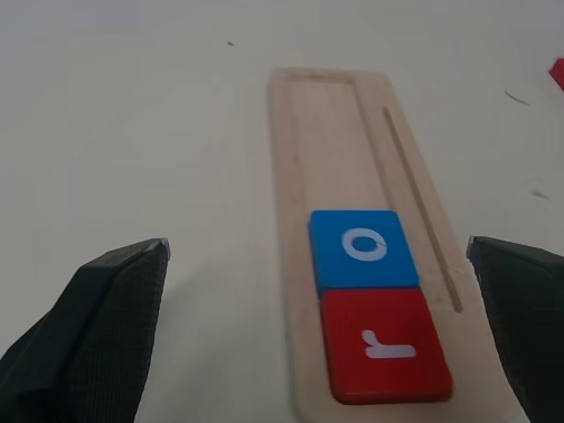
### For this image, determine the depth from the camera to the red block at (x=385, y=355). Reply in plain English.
Approximately 4.7 inches.

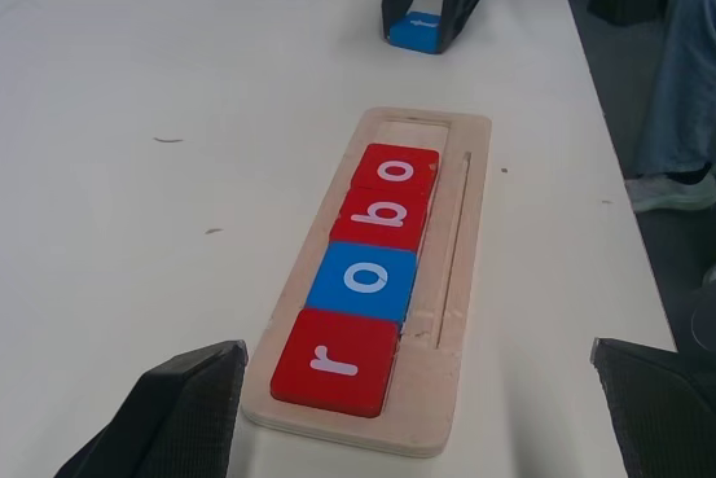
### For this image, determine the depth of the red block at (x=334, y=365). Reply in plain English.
Approximately 6.0 inches.

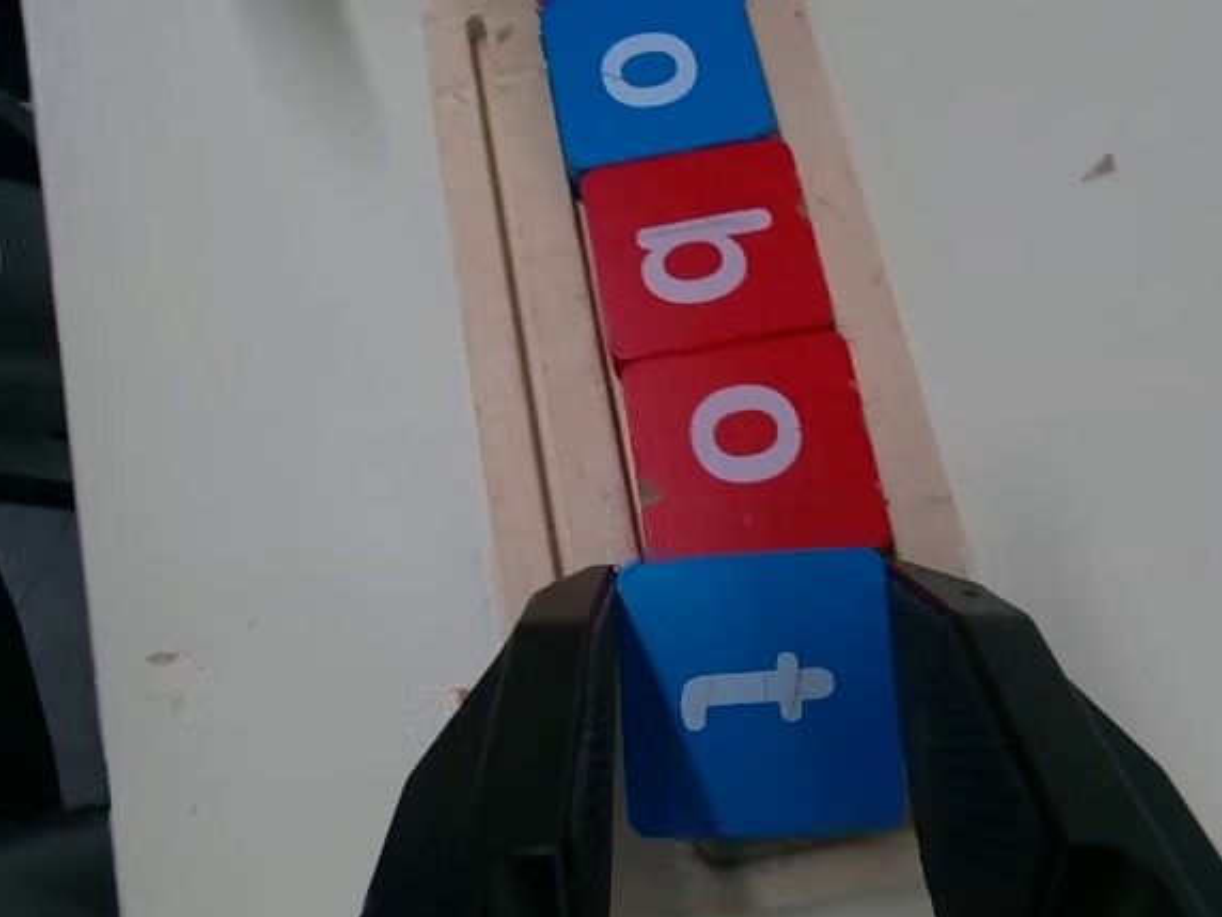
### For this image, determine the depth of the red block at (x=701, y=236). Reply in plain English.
Approximately 4.4 inches.

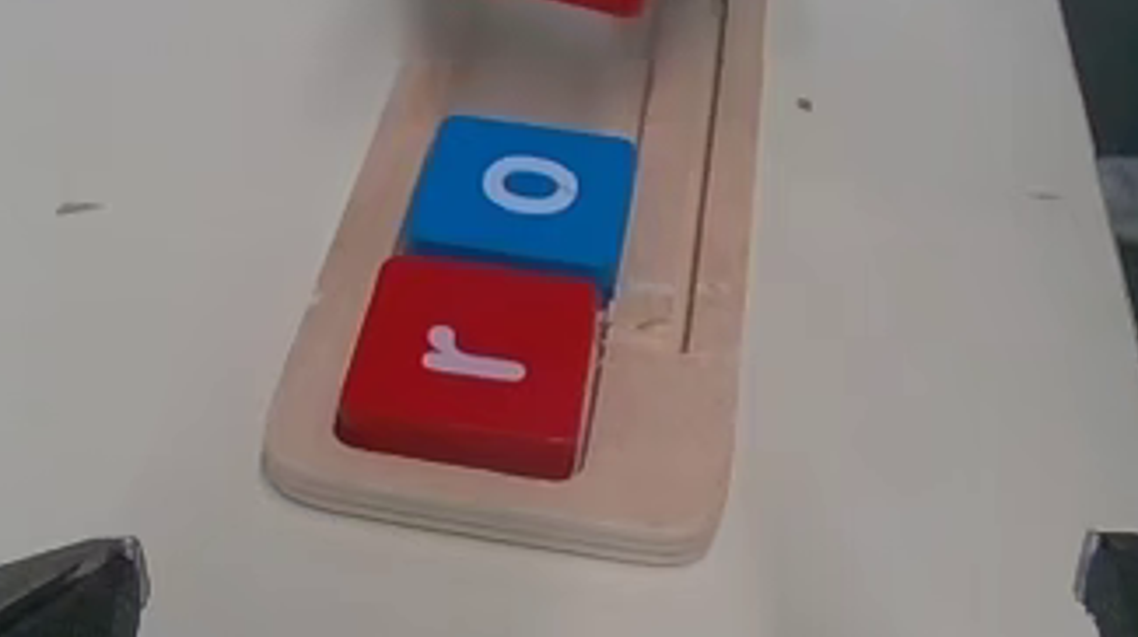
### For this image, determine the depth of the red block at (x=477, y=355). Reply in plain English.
Approximately 7.3 inches.

